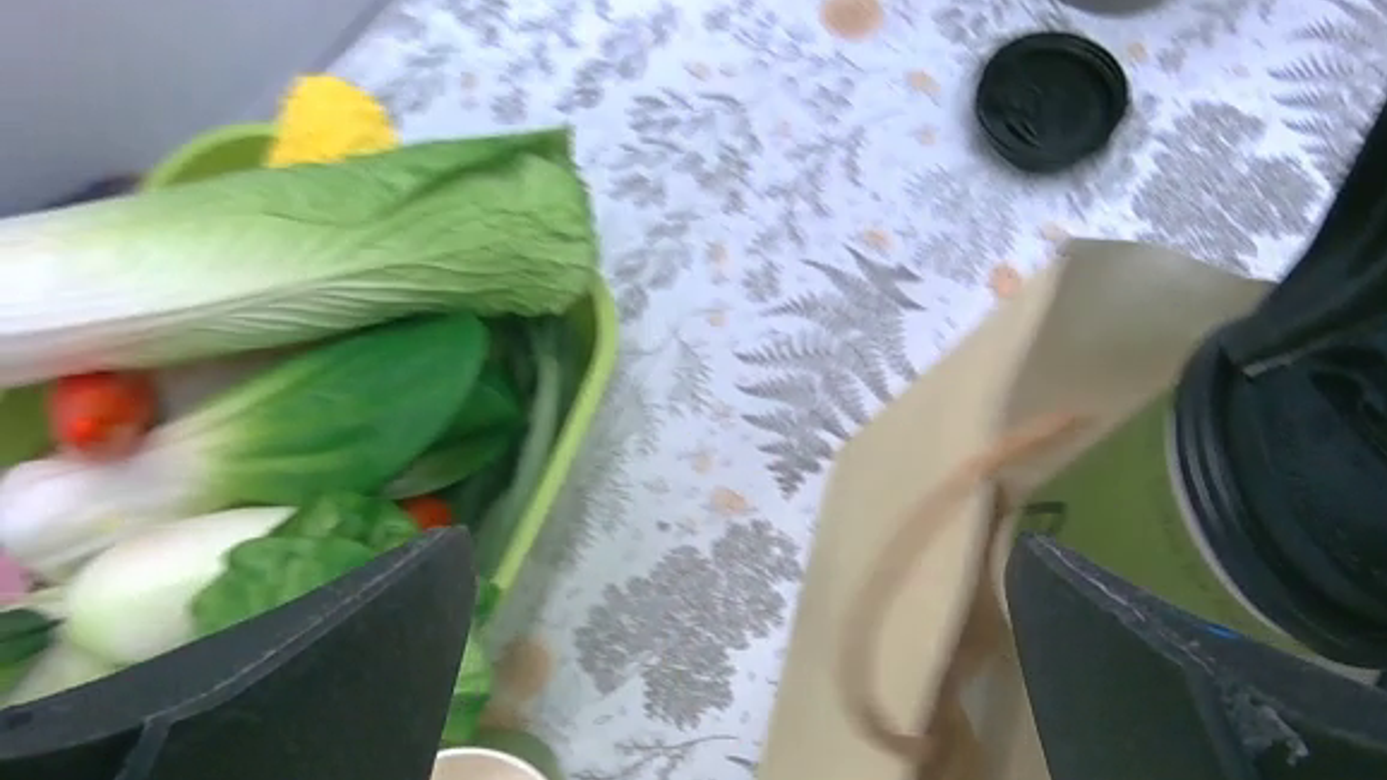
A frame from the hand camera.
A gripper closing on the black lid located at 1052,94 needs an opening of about 9.2 cm.
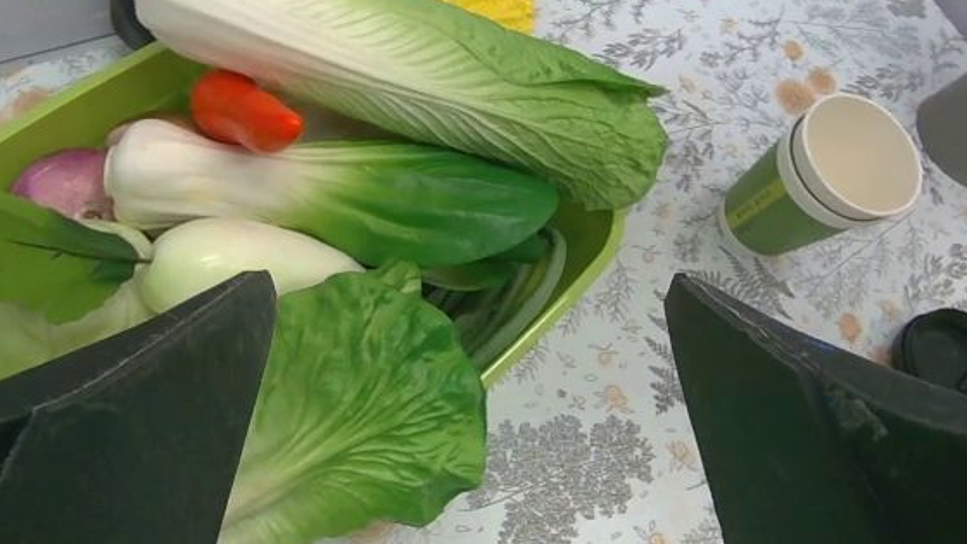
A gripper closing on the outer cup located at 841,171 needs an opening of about 7.5 cm.
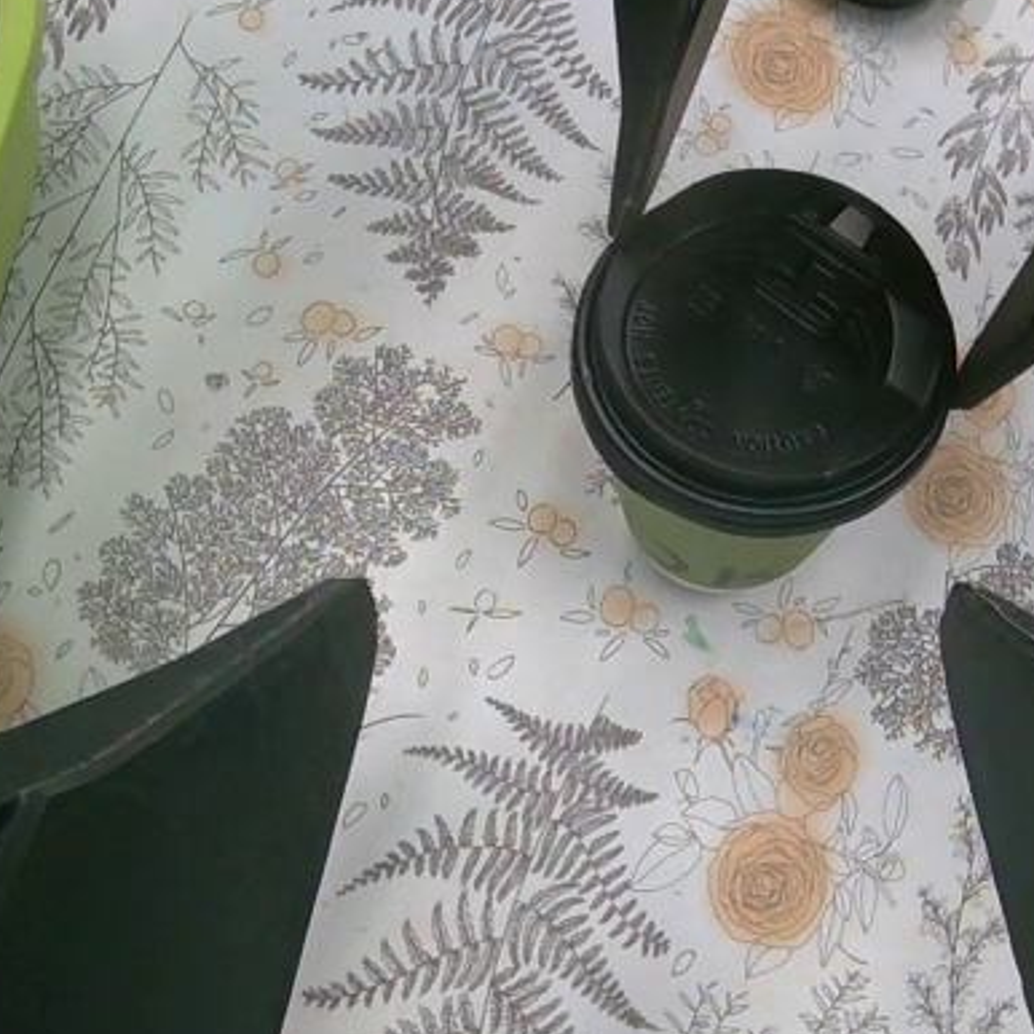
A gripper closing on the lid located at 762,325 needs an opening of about 8.6 cm.
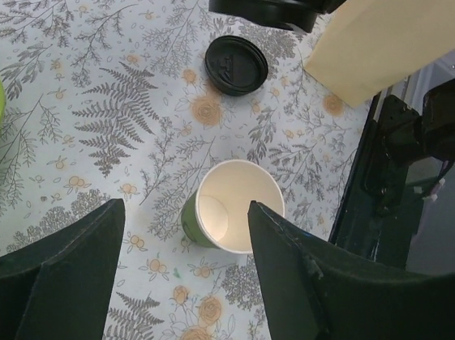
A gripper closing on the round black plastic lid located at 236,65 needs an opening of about 9.1 cm.
